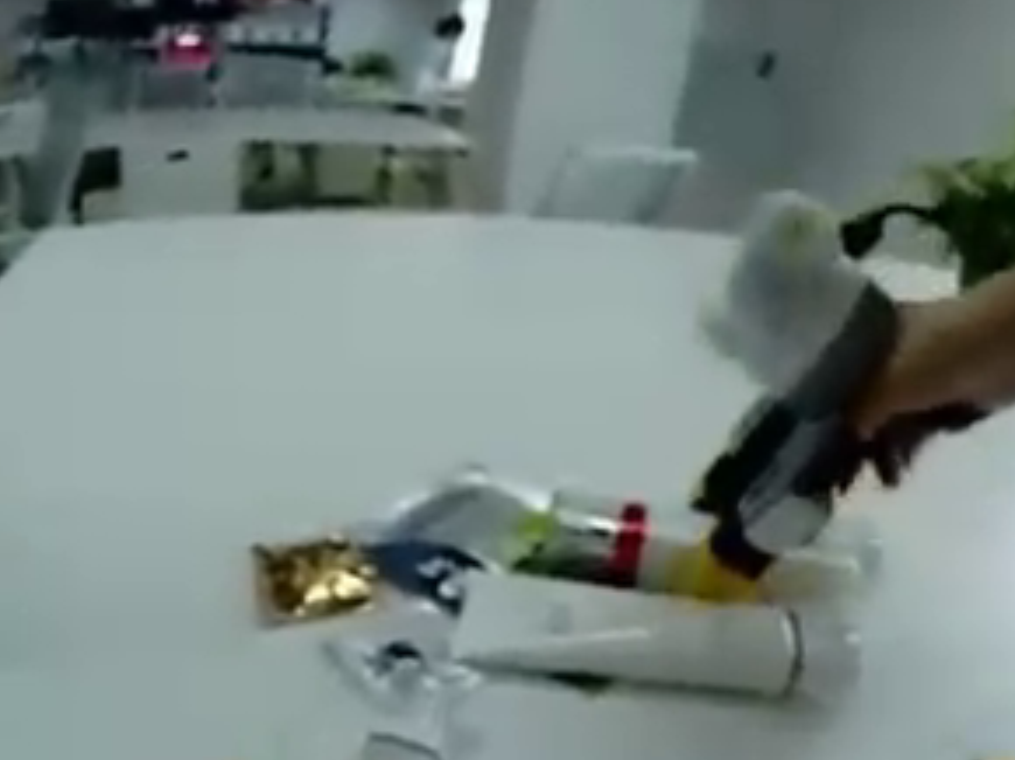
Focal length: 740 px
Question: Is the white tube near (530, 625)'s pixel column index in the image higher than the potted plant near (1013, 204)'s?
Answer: no

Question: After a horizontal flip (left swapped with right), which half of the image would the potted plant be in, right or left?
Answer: left

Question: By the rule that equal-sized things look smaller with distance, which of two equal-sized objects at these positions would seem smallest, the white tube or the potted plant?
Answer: the potted plant

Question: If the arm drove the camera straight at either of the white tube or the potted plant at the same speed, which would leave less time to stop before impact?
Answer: the white tube

